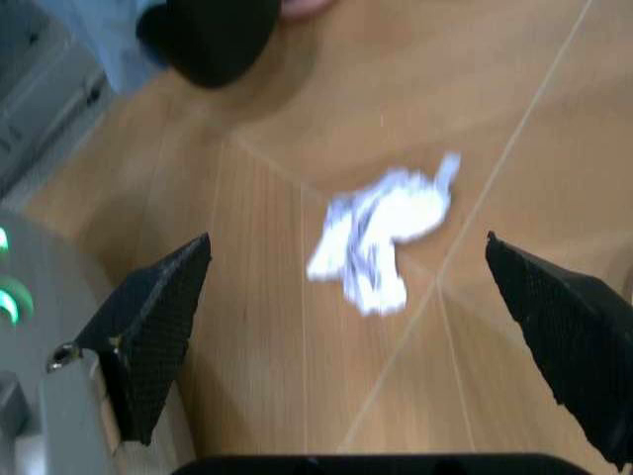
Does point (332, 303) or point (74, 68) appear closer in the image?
point (332, 303)

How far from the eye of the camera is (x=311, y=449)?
0.318m

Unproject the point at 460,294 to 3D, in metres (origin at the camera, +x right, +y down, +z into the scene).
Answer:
(0.150, 0.041, 0.320)

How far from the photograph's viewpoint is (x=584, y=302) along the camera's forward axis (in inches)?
3.06

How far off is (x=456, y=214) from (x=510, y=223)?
2.07 inches

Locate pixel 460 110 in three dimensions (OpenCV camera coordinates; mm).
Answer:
(188, -121, 400)

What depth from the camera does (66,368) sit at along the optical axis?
0.065 meters

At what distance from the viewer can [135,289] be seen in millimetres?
85

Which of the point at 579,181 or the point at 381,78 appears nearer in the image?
the point at 579,181

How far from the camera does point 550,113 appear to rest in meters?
0.354

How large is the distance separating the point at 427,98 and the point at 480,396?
0.933 ft

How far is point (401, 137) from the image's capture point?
41.8cm

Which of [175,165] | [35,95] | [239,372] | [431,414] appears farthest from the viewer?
[35,95]

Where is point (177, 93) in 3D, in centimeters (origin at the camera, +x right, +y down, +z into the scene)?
(-28.1, -23.0, 67.5)

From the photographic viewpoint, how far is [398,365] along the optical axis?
0.317 m

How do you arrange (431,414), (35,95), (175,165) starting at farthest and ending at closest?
(35,95)
(175,165)
(431,414)

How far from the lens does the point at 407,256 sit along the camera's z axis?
354 millimetres

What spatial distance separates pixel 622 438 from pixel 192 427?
390 mm

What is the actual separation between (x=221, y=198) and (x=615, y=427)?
0.483 m

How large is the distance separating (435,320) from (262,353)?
0.194 metres

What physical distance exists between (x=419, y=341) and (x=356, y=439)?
94mm

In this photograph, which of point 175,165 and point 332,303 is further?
point 175,165

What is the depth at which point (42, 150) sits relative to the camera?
0.791m
